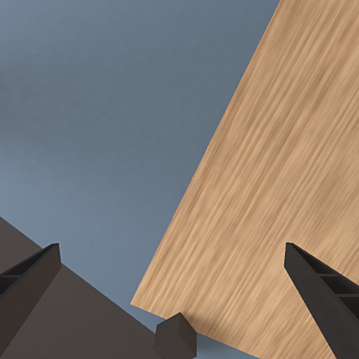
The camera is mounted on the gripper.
The distance from the surface at (264,188) to the cube @ (175,339) is 8.2 inches.
The distance from the surface at (331,216) to the surface at (332,5) is 8.8 inches.
The distance from the surface at (54,96) to the surface at (262,119) is 9.1 inches.
The distance from the surface at (35,287) to the surface at (289,102) is 11.4 inches.
In this image, the depth of the surface at (264,188) is roughly 13.1 inches.
The distance between the lens and the surface at (331,216) is 13.3 inches.
Of the surface at (35,287) and the surface at (54,96), the camera is farther from the surface at (54,96).
